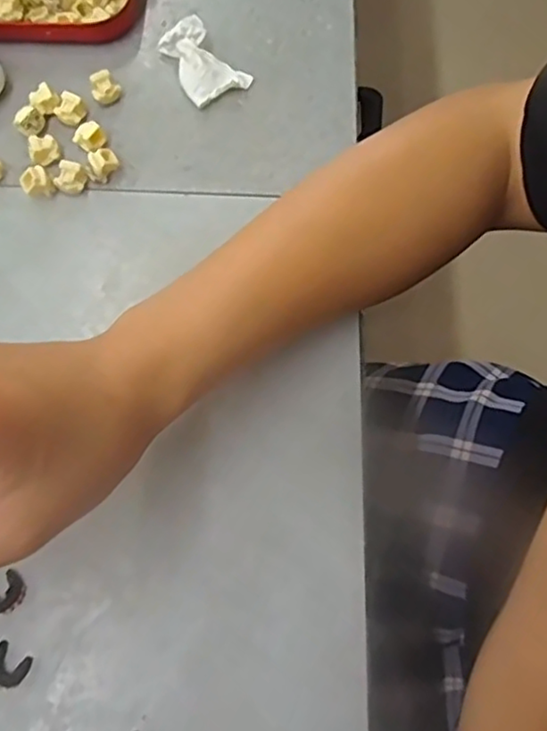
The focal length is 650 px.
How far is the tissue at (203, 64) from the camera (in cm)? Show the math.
Edges: (182, 19), (247, 90)
Real span ~ 5.3 cm
Span in pixels = sqrt((247 - 182)**2 + (90 - 19)**2) = 96 px
Distance = focal length * real span / span in pixels = 650 * 5.3 / 96 = 35.9 cm
